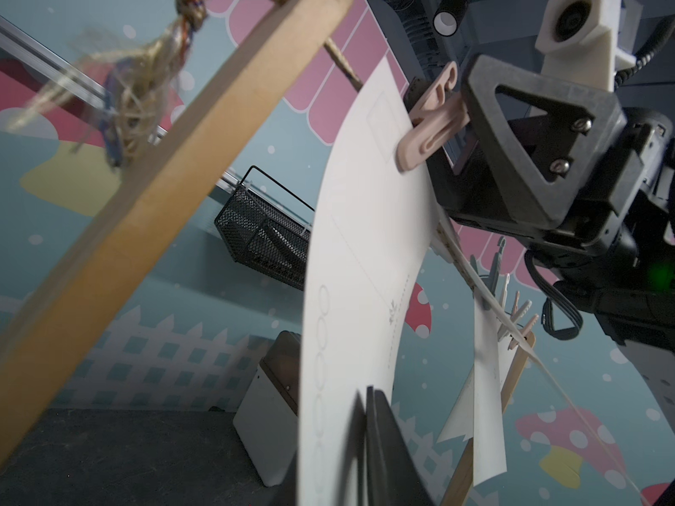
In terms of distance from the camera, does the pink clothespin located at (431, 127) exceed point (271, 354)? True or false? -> false
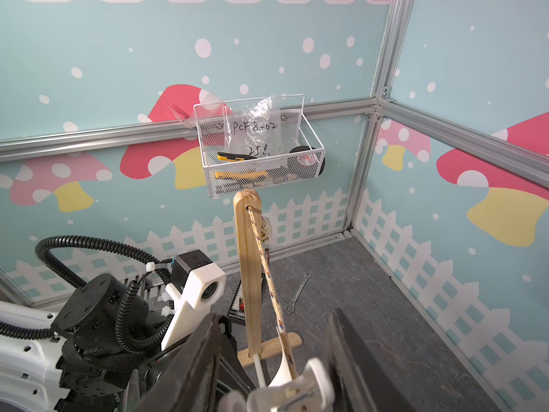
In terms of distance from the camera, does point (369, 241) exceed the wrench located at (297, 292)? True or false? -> true
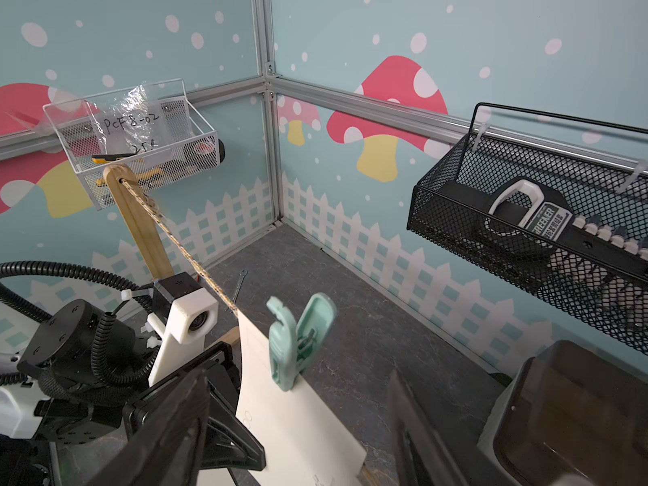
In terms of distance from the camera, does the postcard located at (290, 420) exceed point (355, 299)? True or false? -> false
